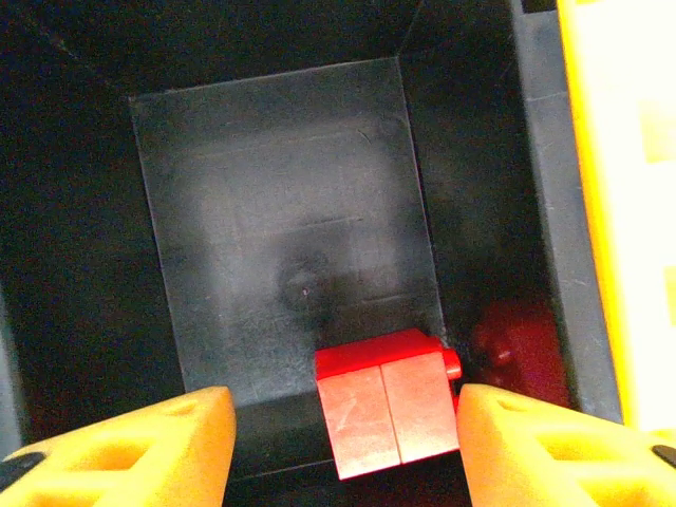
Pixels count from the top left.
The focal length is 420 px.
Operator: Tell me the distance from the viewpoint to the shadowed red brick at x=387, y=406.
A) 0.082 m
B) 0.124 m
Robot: B) 0.124 m
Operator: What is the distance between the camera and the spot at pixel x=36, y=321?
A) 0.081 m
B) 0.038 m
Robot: A) 0.081 m
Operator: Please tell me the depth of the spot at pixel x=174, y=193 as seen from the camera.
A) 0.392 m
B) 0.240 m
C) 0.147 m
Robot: C) 0.147 m
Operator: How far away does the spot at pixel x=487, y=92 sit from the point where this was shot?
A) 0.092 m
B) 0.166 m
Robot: A) 0.092 m
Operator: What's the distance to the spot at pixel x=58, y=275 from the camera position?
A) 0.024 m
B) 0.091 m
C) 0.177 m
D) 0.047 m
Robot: B) 0.091 m
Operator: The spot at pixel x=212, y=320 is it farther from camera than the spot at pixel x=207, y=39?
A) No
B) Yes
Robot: B) Yes
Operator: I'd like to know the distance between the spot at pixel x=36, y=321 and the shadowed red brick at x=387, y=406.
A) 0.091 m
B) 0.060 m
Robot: A) 0.091 m
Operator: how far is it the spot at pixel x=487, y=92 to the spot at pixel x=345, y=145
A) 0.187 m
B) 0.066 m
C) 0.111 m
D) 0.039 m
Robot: B) 0.066 m
